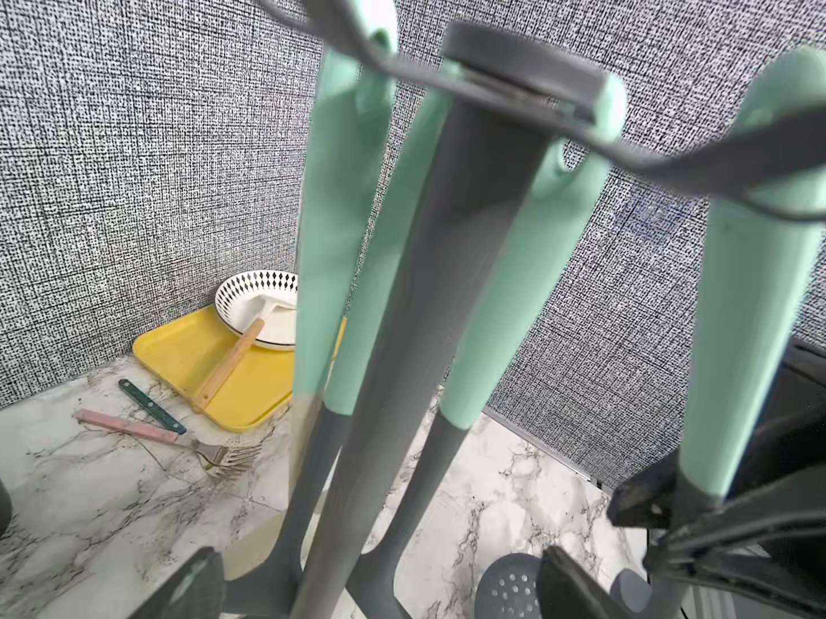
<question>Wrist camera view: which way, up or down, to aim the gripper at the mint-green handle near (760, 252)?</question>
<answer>up</answer>
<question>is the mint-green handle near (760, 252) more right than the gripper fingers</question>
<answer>yes</answer>
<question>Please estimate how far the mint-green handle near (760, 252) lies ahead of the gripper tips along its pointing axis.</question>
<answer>0.009 m</answer>
